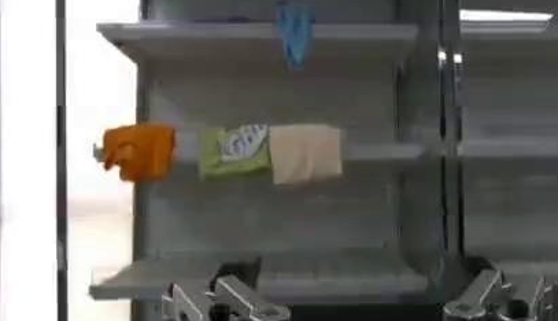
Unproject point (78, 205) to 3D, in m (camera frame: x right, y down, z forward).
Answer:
(-0.760, 0.173, 1.865)

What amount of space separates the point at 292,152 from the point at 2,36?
4.631 ft

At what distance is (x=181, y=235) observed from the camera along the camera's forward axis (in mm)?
1605

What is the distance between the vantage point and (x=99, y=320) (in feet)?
6.007

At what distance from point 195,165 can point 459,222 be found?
2.325 feet

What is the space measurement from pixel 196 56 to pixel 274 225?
0.606m

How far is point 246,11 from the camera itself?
1659 millimetres

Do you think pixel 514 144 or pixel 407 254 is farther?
pixel 407 254

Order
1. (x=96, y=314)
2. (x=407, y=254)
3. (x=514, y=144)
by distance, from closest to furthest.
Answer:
(x=514, y=144), (x=407, y=254), (x=96, y=314)

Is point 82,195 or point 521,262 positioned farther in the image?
point 82,195

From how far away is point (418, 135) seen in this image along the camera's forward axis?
1275 millimetres

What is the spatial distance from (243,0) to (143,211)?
0.816 metres

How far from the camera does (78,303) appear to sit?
1.851 metres

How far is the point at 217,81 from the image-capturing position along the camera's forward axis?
1634 millimetres

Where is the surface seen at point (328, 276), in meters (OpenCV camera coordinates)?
(0.138, 0.318, 1.239)

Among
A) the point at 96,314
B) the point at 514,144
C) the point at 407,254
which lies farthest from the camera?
the point at 96,314

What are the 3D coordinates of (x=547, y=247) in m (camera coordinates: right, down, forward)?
(0.918, 0.298, 1.434)

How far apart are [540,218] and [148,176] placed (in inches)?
50.76

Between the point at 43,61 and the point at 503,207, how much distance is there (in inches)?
72.23

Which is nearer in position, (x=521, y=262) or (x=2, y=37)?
(x=521, y=262)

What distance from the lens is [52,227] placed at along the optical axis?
1888 millimetres

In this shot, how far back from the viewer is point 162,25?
1311mm

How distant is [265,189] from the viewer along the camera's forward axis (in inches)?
62.07
